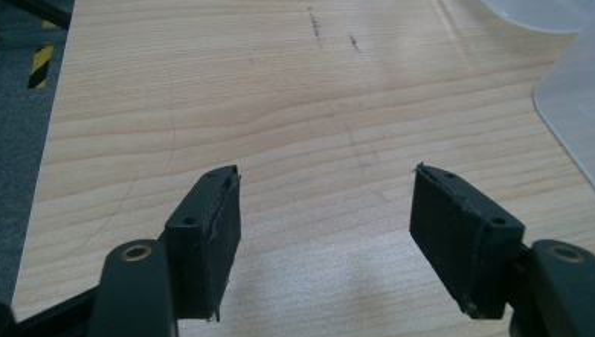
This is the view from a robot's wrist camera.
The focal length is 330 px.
From the point at (26, 80), how far is the point at (385, 96)? Report lengths in cm. Digits only.
=> 142.4
From the point at (453, 49), how far is the point at (156, 249)? Report lengths in cm. Digits only.
=> 21.0
From the point at (258, 102), how far is the point at (392, 250)? Report lengths in cm. Digits only.
=> 10.1
Tell me which of the point at (453, 49) and the point at (258, 102) is more distant from the lens.
=> point at (453, 49)
what's the gap in depth from the point at (392, 250) to the point at (26, 80)
Report lengths in cm. Digits only.
=> 101.1
